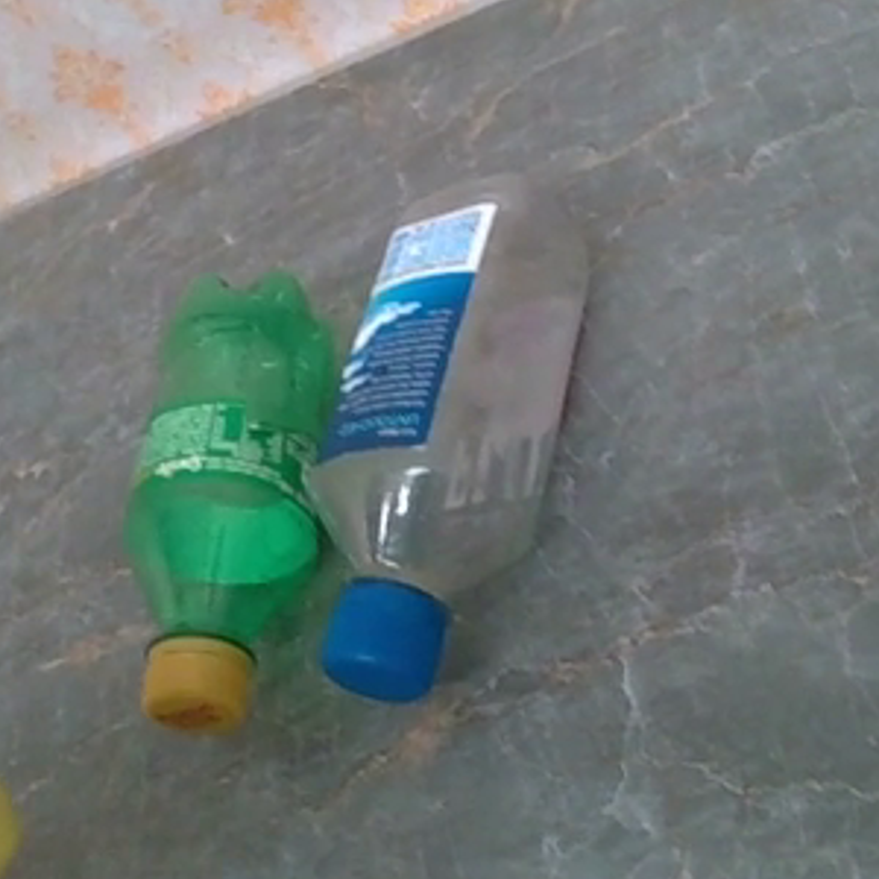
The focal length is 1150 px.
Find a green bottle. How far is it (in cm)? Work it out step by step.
Pixel: (221, 517)
Edge pixels: (208, 729), (242, 291)
Size in pixels = √((242 − 208)² + (729 − 291)²) = 439 px
Real size ≈ 14.3 cm
Depth = focal length × real size ÷ size in pixels = 1150 × 14.3 ÷ 439 = 37.5 cm
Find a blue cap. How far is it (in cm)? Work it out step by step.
Pixel: (382, 646)
Edge pixels: (371, 695), (398, 584)
Size in pixels = √((398 − 371)² + (695 − 584)²) = 114 px
Real size ≈ 2.9 cm
Depth = focal length × real size ÷ size in pixels = 1150 × 2.9 ÷ 114 = 29.3 cm
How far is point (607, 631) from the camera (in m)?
0.297
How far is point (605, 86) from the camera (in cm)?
43.3
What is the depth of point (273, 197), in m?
0.536
